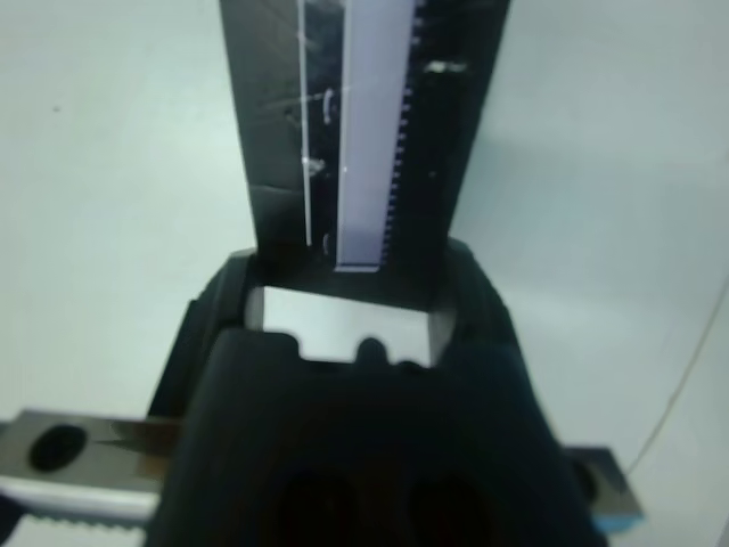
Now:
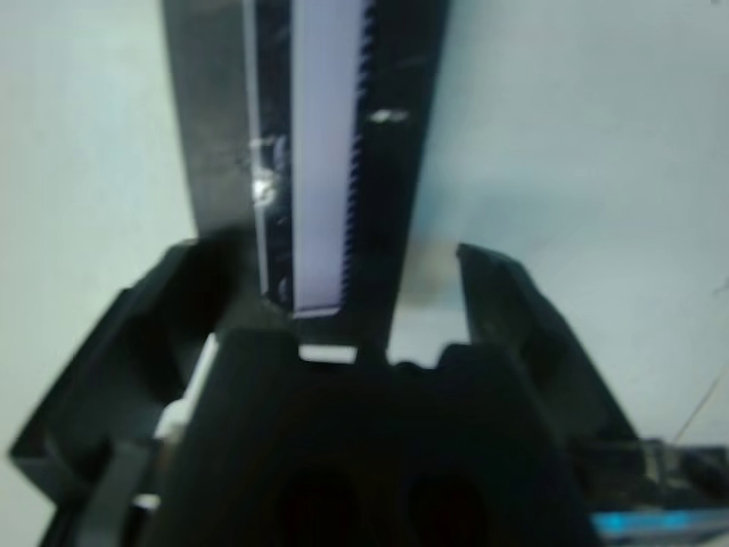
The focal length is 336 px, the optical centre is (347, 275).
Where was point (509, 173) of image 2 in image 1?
[574, 62]
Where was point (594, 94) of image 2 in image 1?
[627, 20]
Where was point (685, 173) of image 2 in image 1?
[697, 80]
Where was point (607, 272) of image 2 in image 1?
[650, 144]
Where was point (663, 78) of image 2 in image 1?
[672, 17]
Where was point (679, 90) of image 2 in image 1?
[684, 25]
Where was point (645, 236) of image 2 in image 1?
[675, 120]
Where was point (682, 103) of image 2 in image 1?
[688, 34]
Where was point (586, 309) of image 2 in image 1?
[636, 172]
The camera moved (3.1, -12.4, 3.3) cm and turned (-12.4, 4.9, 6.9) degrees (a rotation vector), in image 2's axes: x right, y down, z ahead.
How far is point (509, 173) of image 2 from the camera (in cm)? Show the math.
Match in image 1: (574, 62)
Lens distortion: small
With the camera's turn undone = (574, 62) rotated by (12.4, -4.9, -6.9) degrees = (538, -71)
Disparity in y = -71 − 173 = -244 px
Pixels from centre = -71 − 275 = -346 px
Depth = (focal length × move down − pixels from centre × move ahead) / disparity = (336 × (-12.4) − (-346) × 3.3) / (-244) = (-4166.4 − (-1141.8)) / (-244) = -3024.6 / (-244) = 12.4 cm
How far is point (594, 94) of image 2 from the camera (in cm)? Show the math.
Match in image 1: (627, 20)
Lens distortion: too large to triangulate
Depth by eye ≈ 11.4 cm
